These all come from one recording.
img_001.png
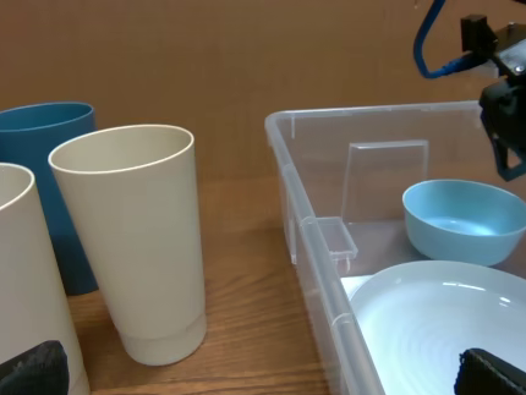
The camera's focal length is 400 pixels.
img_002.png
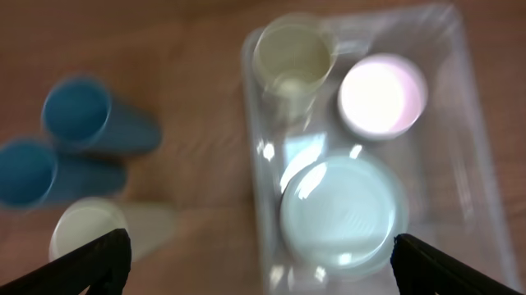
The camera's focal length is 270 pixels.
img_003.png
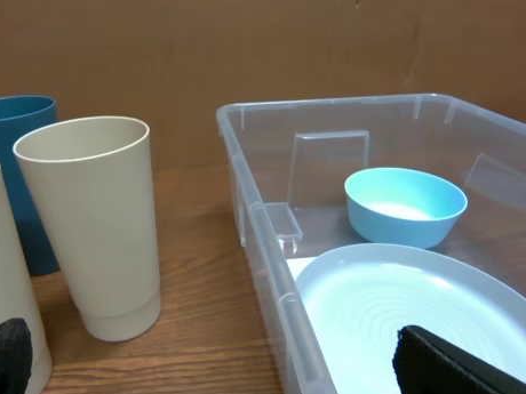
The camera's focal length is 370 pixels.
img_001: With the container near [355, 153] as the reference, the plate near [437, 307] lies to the right in the picture.
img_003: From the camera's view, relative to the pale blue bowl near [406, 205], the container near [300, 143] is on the left.
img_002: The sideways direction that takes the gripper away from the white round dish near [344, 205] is left.
